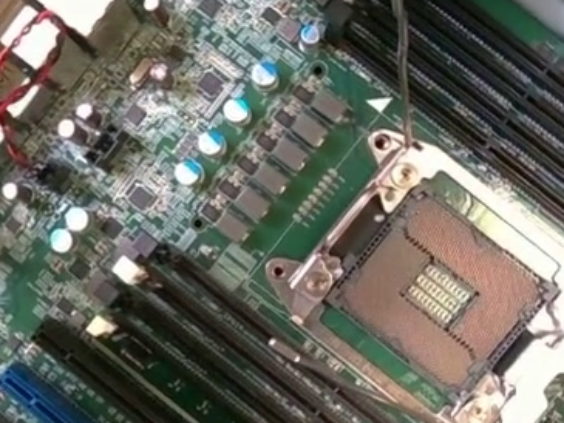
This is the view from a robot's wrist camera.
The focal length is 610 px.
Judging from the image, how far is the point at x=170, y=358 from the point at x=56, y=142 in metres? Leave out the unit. 0.087
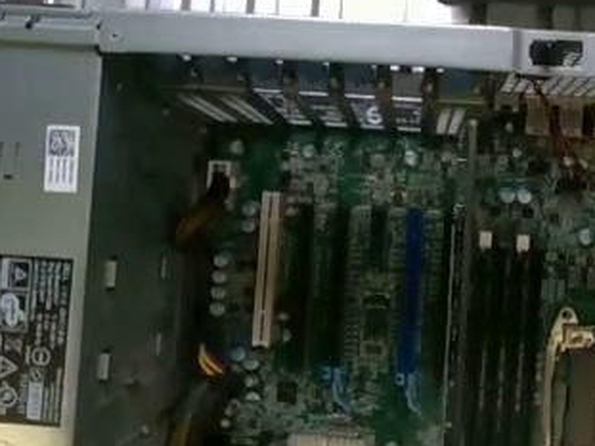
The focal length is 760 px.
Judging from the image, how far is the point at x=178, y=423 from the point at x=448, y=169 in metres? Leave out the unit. 0.199
